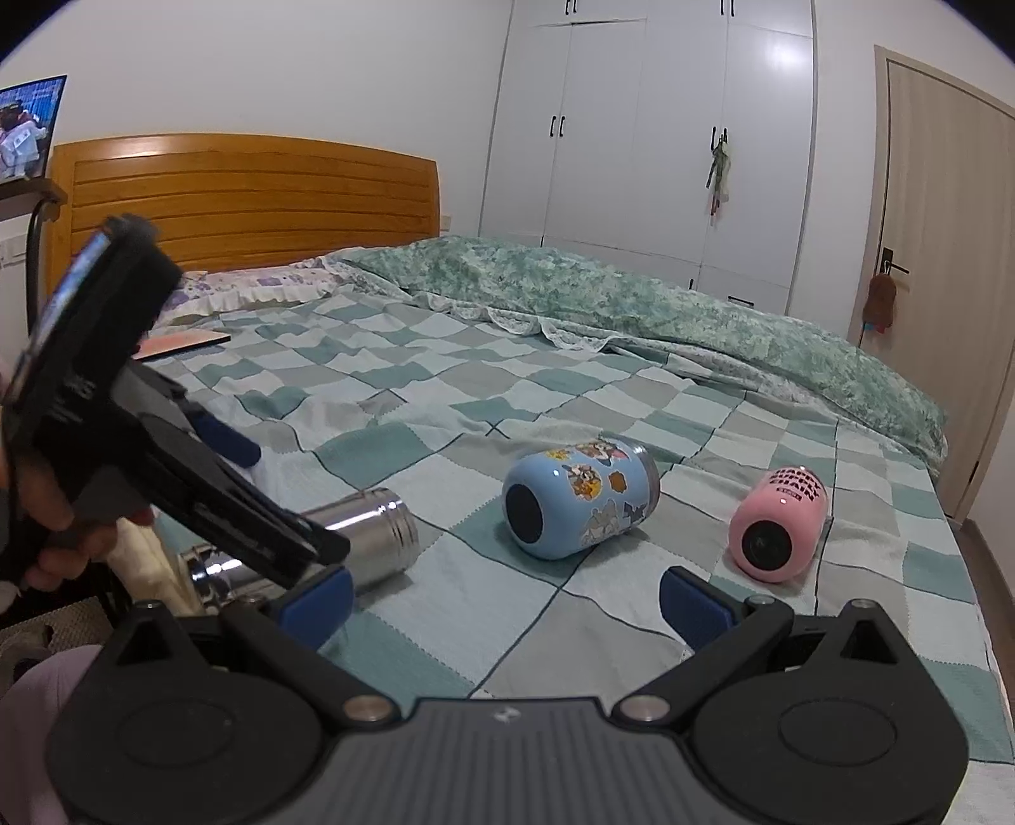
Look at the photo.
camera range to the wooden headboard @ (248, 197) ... 132.9 cm
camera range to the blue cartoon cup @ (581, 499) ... 33.5 cm
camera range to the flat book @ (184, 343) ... 78.0 cm
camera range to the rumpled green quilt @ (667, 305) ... 102.4 cm
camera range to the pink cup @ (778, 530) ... 34.1 cm
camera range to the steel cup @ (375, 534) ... 29.5 cm
